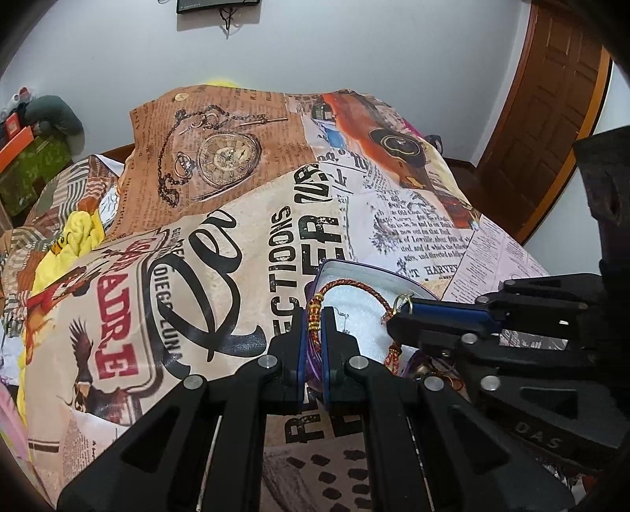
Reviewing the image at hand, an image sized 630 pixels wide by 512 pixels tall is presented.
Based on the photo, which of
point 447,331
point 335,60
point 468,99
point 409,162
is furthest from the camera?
point 468,99

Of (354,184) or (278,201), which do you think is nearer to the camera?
(278,201)

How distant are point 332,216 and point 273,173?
199mm

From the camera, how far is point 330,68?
1030 mm

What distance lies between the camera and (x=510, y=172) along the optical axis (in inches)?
53.89

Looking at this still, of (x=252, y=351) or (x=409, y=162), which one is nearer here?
(x=252, y=351)

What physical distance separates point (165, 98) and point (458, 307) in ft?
2.021

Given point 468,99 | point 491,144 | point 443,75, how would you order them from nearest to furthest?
point 443,75, point 468,99, point 491,144

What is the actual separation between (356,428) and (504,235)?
1.067ft

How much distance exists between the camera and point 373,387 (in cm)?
6.5

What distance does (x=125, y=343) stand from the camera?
133 millimetres

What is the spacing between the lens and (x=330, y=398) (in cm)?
6.7

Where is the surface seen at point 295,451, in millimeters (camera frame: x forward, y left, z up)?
(102, 11, -111)

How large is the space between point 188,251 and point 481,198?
2.000m

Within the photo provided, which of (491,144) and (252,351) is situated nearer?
(252,351)

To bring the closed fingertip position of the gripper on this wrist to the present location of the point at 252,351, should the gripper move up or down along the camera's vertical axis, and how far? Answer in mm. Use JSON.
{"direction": "down", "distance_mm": 34}

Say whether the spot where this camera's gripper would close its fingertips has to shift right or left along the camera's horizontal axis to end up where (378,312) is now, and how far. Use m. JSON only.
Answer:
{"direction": "right", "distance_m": 0.042}

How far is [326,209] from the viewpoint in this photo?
23.8 centimetres

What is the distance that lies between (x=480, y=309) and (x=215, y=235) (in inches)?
9.00

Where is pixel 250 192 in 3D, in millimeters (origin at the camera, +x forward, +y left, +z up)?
(283, 80, 74)

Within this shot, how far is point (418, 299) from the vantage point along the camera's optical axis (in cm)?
12.6

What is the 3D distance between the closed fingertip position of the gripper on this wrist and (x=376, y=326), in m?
0.044

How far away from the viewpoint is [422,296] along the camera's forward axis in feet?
0.529

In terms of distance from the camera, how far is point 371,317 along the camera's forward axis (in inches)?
5.98

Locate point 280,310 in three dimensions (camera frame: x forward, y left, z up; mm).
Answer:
(177, 26, -43)

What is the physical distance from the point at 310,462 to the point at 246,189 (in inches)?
14.84

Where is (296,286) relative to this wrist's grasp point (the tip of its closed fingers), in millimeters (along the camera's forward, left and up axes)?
(61, 15, 9)
